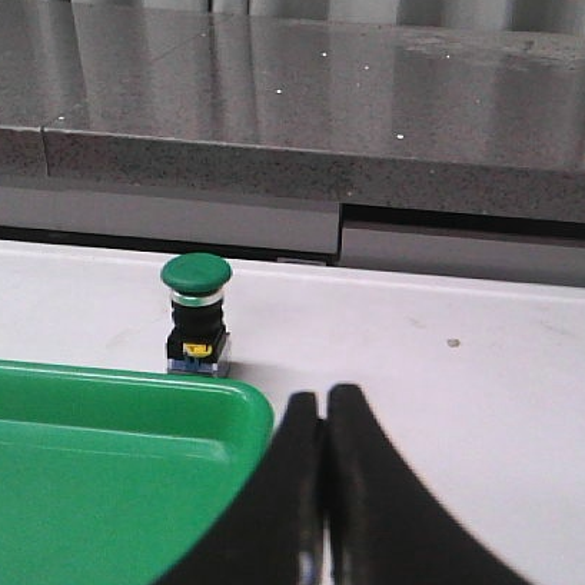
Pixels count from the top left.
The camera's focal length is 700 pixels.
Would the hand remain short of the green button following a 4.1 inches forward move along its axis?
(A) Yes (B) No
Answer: (A)
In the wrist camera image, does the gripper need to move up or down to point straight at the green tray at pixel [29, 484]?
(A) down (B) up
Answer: (A)
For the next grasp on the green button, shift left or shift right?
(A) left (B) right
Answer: (A)
